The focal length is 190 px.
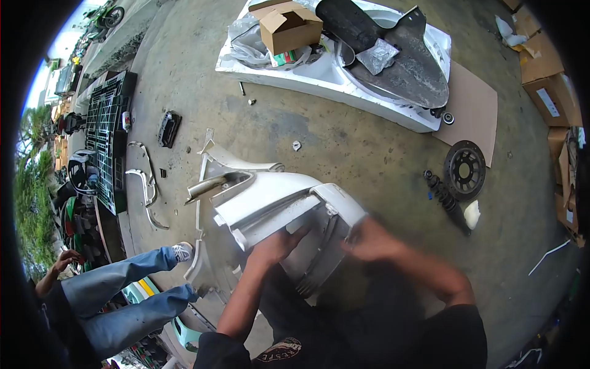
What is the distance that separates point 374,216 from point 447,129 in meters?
0.405

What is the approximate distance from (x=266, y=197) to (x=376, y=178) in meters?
0.506

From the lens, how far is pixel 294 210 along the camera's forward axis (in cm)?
17.2

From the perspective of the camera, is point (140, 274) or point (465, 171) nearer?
point (465, 171)

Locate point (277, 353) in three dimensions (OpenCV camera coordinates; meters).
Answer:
(-0.041, 0.271, 0.228)

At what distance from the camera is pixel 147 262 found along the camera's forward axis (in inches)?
24.27

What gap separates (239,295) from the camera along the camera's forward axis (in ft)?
1.072

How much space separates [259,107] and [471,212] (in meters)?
0.886

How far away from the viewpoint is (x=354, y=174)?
599 millimetres

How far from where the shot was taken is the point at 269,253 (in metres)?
0.329

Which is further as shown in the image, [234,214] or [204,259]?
[204,259]

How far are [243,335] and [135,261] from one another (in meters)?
0.685

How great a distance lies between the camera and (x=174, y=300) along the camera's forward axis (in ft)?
2.085

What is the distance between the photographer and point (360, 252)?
1.026 feet

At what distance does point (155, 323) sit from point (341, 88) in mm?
1094

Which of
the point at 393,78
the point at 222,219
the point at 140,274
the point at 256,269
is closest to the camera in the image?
the point at 222,219

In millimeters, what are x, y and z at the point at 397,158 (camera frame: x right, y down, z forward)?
(312, -109, 558)

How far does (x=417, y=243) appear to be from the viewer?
596mm

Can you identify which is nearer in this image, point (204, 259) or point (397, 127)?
point (397, 127)

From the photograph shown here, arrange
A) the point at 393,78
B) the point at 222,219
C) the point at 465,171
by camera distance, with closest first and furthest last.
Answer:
the point at 222,219
the point at 393,78
the point at 465,171

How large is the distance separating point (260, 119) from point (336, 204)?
0.552m

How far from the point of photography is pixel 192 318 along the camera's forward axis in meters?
1.059

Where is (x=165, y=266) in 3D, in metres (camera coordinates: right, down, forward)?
(-0.693, 0.379, 0.712)
